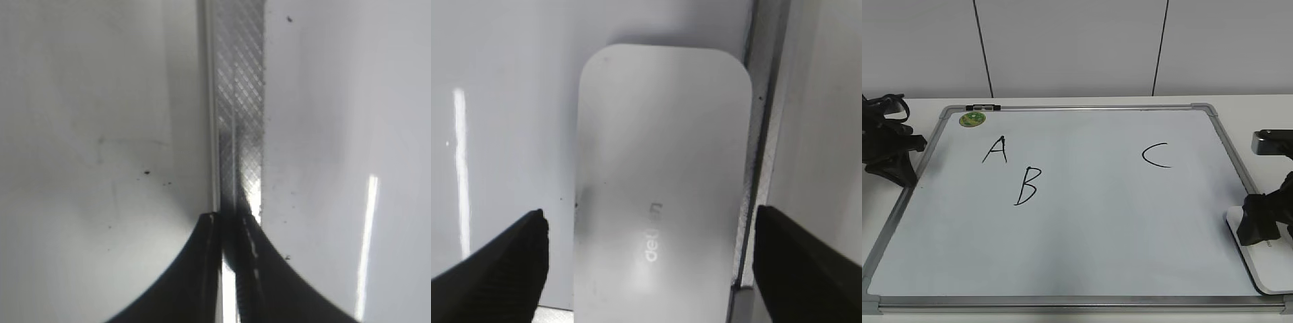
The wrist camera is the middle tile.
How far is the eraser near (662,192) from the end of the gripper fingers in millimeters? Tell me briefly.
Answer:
Measured from the fingertips, the eraser near (662,192) is 21 mm away.
